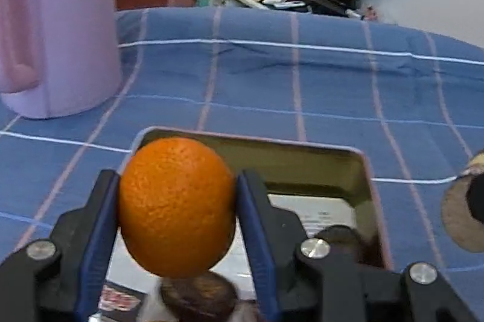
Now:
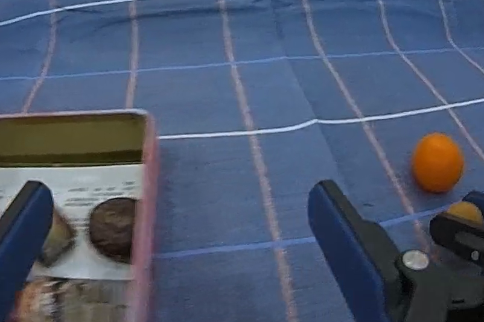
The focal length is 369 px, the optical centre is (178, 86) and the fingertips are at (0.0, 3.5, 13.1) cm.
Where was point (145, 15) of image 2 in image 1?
[304, 63]
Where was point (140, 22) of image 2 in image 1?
[300, 69]
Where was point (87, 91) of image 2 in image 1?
[255, 124]
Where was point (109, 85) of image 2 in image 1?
[277, 123]
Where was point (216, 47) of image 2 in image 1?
[366, 103]
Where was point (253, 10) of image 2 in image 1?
[396, 75]
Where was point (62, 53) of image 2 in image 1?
[221, 83]
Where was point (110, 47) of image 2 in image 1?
[270, 87]
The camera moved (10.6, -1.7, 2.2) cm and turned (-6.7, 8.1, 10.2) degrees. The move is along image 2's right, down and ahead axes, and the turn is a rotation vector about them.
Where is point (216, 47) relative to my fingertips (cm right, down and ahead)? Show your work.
In image 1: (366, 103)
Lens distortion: too large to triangulate
Depth ≈ 34.7 cm
Right of the camera = (x - centre x) · depth / focal length = (216 - 178) · 34.7 / 369 = 3.6 cm
Down from the camera = (y - centre y) · depth / focal length = (47 - 86) · 34.7 / 369 = -3.7 cm
From the fingertips = (right, down, depth) - fingertips = (3.6, -3.7, 34.7) - (0.0, 3.5, 13.1) = (3.6, -7.2, 21.6) cm
If I closed now, would that point be between the fingertips? no
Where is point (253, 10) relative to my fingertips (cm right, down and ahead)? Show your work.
In image 1: (396, 75)
Lens distortion: too large to triangulate
Depth ≈ 35.9 cm
Right of the camera ≈ 7.5 cm
Down from the camera ≈ -7.6 cm
From the fingertips = (right, down, depth) - fingertips = (7.5, -7.6, 35.9) - (0.0, 3.5, 13.1) = (7.5, -11.1, 22.8) cm
If I closed now, would that point be between the fingertips? no
